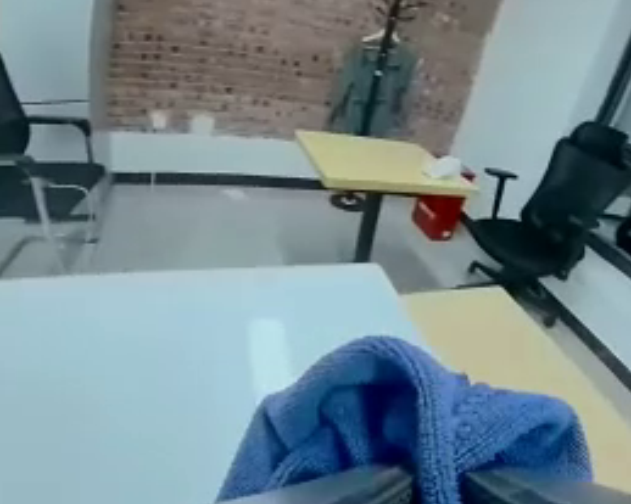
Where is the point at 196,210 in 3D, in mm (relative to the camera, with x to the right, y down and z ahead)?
(-805, -277, 2585)

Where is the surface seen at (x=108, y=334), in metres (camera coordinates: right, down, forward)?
(-0.099, 0.036, 0.173)

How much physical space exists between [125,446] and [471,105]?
330.2cm

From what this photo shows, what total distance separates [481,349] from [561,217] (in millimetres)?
1648

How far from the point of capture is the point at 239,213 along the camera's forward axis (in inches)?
103.82

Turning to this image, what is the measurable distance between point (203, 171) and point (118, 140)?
0.651 metres

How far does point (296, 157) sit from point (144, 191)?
3.750ft

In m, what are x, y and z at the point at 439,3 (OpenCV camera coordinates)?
(0.813, -1.917, 2.437)

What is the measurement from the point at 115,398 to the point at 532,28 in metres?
3.062

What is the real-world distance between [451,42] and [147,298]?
10.348 feet

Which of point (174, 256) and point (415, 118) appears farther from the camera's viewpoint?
point (415, 118)

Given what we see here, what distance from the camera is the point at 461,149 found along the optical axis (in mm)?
2972

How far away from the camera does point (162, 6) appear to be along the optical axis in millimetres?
2239

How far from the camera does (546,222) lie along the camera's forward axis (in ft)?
6.067

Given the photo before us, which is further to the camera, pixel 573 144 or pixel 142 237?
pixel 142 237

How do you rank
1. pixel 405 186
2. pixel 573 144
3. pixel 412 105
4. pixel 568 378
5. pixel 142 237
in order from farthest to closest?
pixel 412 105 > pixel 142 237 > pixel 573 144 > pixel 405 186 > pixel 568 378

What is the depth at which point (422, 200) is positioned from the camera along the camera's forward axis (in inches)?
106.83

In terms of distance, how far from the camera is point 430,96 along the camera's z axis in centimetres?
284.7

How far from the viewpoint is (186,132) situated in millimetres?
2722

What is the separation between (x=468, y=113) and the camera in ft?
9.430

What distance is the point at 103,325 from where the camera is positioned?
6.97 inches

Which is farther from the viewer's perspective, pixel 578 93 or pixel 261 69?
pixel 261 69

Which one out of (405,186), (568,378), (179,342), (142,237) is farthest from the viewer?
(142,237)
